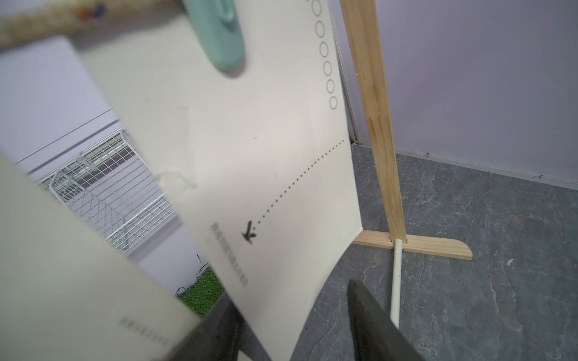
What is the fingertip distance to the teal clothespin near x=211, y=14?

roughly 0.10 meters

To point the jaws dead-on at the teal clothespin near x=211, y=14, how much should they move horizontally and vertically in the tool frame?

left by 0.02 meters, then up by 0.10 meters

